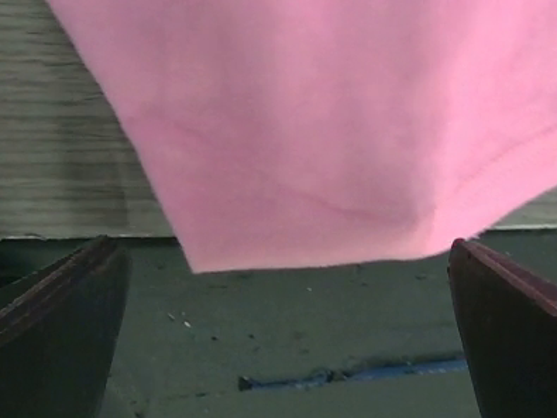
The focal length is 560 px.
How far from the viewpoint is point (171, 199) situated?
158 mm

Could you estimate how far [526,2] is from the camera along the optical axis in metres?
0.151

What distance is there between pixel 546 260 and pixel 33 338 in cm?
17.7

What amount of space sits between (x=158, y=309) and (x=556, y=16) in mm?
148

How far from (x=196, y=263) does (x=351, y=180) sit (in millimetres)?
52

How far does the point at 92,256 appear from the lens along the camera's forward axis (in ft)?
0.438

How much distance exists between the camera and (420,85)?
157mm

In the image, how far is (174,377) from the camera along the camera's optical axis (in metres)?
0.190

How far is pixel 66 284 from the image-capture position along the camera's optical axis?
0.113 meters

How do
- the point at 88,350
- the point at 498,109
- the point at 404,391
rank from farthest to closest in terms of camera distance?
1. the point at 404,391
2. the point at 498,109
3. the point at 88,350

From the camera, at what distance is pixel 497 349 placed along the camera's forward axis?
116 mm

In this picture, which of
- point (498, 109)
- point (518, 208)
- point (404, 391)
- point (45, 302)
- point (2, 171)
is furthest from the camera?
point (404, 391)

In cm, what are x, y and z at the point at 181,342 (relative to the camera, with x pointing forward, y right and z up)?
(18.3, -3.2, -4.3)

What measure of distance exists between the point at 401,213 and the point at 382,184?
1.4 cm

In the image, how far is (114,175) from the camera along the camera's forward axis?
0.151 m

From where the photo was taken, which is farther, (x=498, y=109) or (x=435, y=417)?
(x=435, y=417)

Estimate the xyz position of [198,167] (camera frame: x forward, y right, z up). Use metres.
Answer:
(0.155, -0.022, 0.012)

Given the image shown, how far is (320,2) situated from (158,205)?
0.071 m

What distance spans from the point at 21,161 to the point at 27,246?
0.026m

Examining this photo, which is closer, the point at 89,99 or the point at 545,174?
the point at 89,99

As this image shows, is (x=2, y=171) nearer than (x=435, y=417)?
Yes

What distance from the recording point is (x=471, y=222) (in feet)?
0.609

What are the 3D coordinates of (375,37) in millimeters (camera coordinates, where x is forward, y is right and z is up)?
(147, 26, 46)
